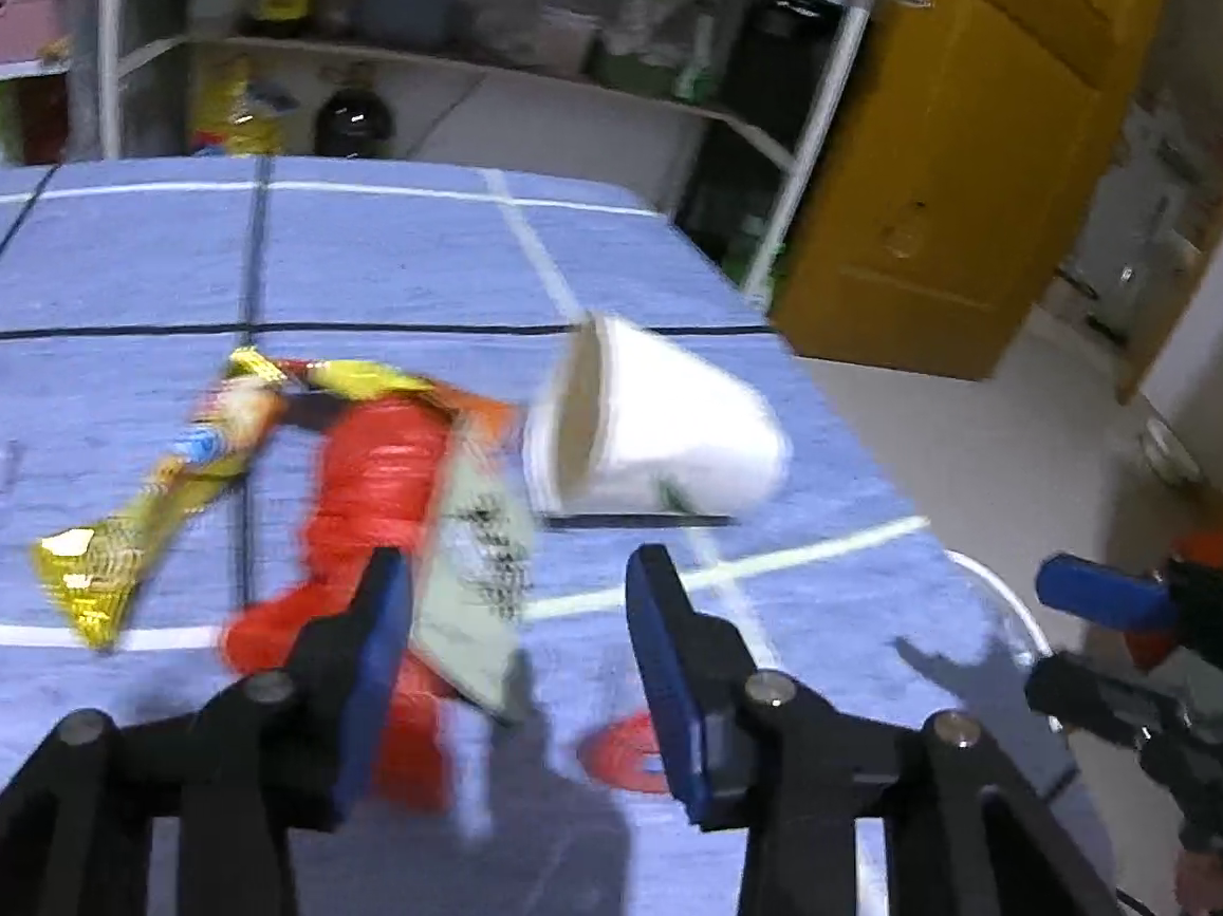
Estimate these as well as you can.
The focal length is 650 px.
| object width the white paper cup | 6.3 centimeters |
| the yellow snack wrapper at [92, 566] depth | 15.2 centimeters |
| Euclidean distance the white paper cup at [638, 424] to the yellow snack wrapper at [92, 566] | 17.3 centimeters |
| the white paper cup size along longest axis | 9.8 centimeters |
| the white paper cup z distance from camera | 20.6 centimeters |
